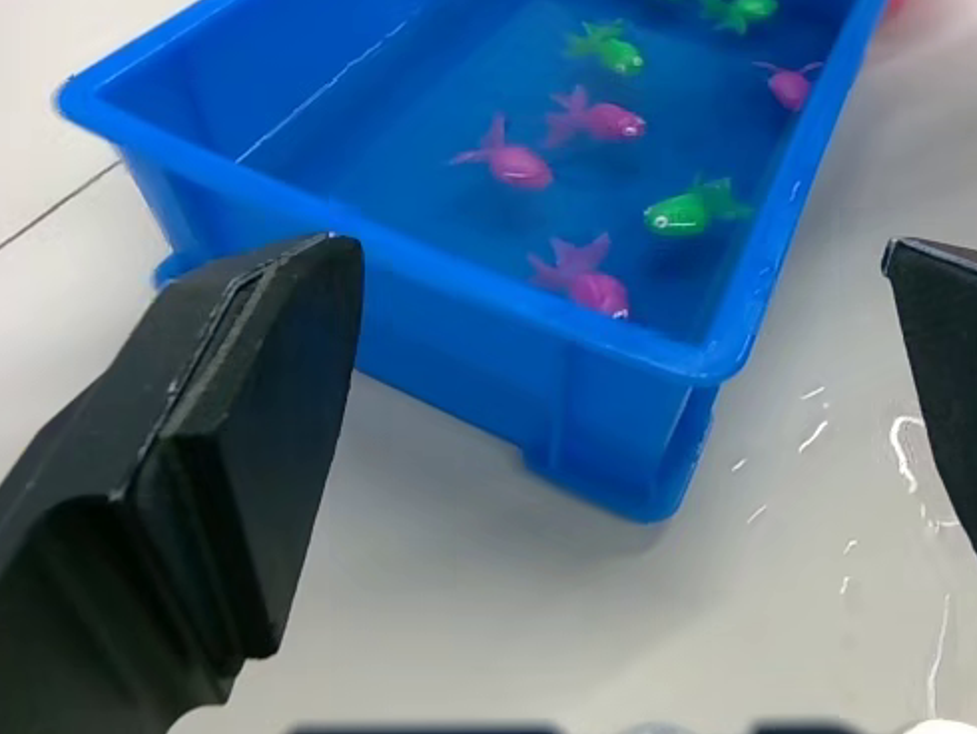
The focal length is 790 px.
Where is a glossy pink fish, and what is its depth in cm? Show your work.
Position in the image: (605, 122)
Endpoints: (546, 118), (626, 110)
Span in the image = √((626 - 546)² + (118 - 110)²) = 80 px
Actual span ≈ 3.2 cm
Depth = focal length × actual span / span in the image = 790 × 3.2 / 80 = 31.6 cm
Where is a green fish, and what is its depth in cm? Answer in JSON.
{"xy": [684, 214], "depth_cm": 26.9}
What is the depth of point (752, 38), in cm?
36.3
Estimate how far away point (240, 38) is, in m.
0.247
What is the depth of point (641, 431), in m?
0.200
